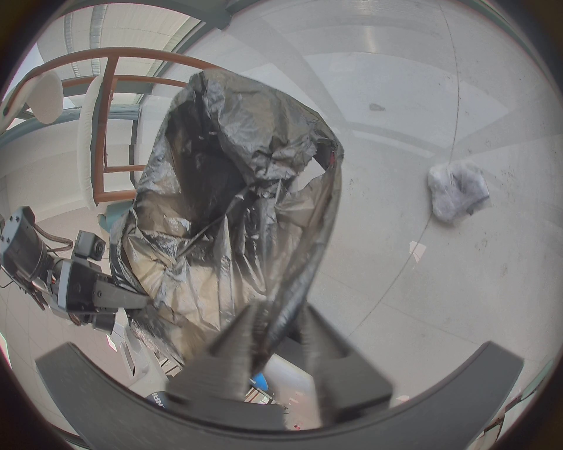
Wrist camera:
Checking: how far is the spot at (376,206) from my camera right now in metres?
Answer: 0.269 m
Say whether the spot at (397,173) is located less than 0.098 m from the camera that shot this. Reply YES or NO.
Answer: NO
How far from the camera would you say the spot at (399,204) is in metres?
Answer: 0.242 m
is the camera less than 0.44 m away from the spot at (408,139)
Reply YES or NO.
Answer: YES
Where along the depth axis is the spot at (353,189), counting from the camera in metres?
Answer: 0.287 m
